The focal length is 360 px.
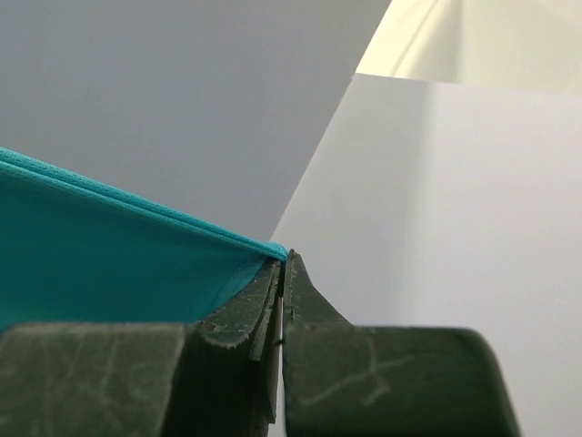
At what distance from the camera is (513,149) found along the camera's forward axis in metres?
0.440

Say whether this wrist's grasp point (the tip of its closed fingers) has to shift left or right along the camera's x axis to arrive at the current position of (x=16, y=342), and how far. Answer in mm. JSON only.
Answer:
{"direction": "left", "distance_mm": 21}

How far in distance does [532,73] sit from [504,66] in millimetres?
54

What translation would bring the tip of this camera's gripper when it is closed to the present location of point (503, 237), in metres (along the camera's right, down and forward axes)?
(0.245, 0.005, 0.265)

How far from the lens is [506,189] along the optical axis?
1.412 ft

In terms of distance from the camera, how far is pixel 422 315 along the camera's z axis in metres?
0.458

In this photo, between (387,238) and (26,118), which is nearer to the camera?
(387,238)

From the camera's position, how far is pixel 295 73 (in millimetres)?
741

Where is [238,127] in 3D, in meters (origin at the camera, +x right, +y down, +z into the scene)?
(-0.124, -0.186, 0.750)

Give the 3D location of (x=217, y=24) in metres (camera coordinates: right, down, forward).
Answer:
(-0.151, -0.363, 0.670)

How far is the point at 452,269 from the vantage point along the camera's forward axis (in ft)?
1.478

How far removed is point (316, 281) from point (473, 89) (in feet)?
1.331

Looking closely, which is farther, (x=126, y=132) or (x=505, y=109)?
(x=126, y=132)

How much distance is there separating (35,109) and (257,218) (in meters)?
0.472

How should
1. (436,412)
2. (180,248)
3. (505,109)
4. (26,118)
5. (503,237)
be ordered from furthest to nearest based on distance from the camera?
1. (26,118)
2. (505,109)
3. (503,237)
4. (180,248)
5. (436,412)

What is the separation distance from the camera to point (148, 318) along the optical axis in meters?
0.164

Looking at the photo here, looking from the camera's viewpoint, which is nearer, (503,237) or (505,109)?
(503,237)

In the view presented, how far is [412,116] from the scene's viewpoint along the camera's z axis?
1.990 ft

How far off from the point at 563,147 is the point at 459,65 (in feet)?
1.083

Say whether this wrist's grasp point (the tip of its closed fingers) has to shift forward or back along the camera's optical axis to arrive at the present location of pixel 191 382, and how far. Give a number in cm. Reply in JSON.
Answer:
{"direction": "back", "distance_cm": 11.4}

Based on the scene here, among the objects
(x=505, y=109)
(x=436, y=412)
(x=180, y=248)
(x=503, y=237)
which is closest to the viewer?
(x=436, y=412)

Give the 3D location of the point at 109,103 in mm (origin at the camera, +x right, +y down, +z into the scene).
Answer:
(-354, -213, 667)

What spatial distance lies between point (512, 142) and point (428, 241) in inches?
6.37

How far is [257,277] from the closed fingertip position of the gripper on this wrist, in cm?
3.4

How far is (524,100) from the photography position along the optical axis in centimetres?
44.9

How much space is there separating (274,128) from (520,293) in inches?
21.93

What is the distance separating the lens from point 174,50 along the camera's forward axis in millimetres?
665
